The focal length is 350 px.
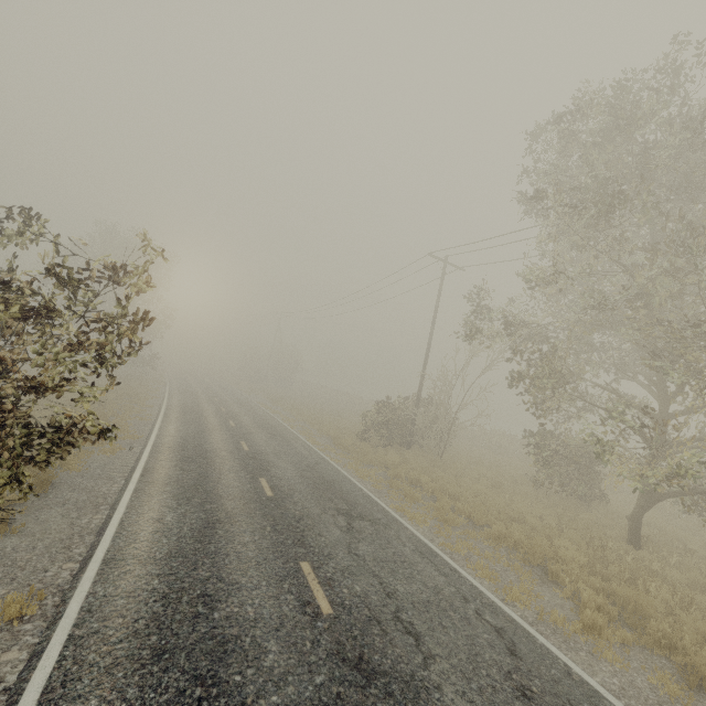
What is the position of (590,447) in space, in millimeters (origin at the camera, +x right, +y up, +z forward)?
(9528, -3780, 14148)

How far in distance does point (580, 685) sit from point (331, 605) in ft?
12.7

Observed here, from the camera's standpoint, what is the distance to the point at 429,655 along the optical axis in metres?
5.20

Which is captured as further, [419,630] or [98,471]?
[98,471]

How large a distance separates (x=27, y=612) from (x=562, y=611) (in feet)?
31.0

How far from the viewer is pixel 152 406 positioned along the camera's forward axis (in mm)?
22438

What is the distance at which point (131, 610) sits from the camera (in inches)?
205

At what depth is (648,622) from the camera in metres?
6.97

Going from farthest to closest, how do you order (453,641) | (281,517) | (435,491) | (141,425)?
(141,425) > (435,491) > (281,517) > (453,641)

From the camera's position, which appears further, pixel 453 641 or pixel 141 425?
pixel 141 425

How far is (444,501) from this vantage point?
1252cm

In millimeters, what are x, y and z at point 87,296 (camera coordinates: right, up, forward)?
(-4277, 916, 5691)

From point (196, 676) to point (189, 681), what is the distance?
94 mm

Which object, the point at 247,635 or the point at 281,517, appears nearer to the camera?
the point at 247,635

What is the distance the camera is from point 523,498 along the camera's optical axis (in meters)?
15.1

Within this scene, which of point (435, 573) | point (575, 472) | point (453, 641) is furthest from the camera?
point (575, 472)

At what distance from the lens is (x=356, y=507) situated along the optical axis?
1061 cm

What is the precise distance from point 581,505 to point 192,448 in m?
16.6

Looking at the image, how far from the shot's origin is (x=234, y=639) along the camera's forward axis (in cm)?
492

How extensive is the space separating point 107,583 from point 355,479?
9398 mm

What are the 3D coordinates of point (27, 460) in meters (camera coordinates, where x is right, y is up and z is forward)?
(-5.15, -1.70, 5.58)

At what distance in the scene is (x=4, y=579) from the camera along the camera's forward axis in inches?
224

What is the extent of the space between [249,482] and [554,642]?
27.6 feet
